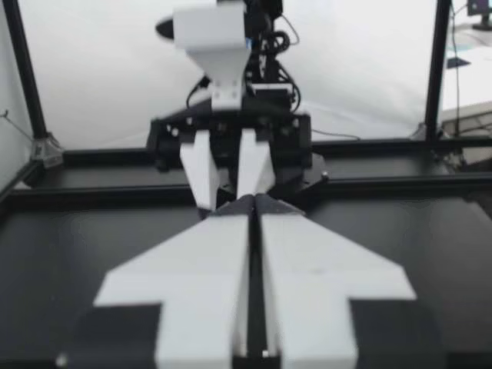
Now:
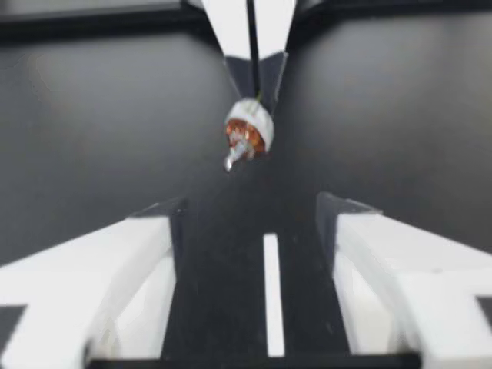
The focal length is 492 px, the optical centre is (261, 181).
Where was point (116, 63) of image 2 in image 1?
[152, 225]
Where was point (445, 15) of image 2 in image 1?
[405, 199]
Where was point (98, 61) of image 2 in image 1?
[138, 223]
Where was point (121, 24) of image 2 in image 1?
[157, 196]
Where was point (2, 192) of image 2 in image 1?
[61, 316]
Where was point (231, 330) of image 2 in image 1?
out of view
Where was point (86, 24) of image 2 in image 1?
[130, 195]
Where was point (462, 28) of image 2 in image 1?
[417, 208]
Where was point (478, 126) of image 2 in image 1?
[426, 279]
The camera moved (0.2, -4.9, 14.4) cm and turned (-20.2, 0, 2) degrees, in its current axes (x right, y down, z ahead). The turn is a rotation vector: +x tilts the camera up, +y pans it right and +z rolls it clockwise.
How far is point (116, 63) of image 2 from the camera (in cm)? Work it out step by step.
Match in image 1: (152, 225)
Lens distortion: small
Corrected for the turn = (152, 225) rotated by (20.2, 0, -2) degrees = (147, 52)
Parallax in x = 147 - 116 = 31 px
Pixels from centre = 147 - 261 = -114 px
Depth = (focal length * move right - pixels from centre * move ahead) / parallax = (492 * 0.2 - (-114) * 14.4) / 31 = (98.4 - (-1641.6)) / 31 = 1740 / 31 = 56.1 cm
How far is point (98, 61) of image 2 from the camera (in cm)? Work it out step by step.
Match in image 1: (138, 223)
Lens distortion: small
Corrected for the turn = (138, 223) rotated by (20.2, 0, -2) degrees = (133, 51)
Parallax in x = 133 - 98 = 35 px
Pixels from centre = 133 - 261 = -128 px
Depth = (focal length * move right - pixels from centre * move ahead) / parallax = (492 * 0.2 - (-128) * 14.4) / 35 = (98.4 - (-1843.2)) / 35 = 1941.6 / 35 = 55.5 cm
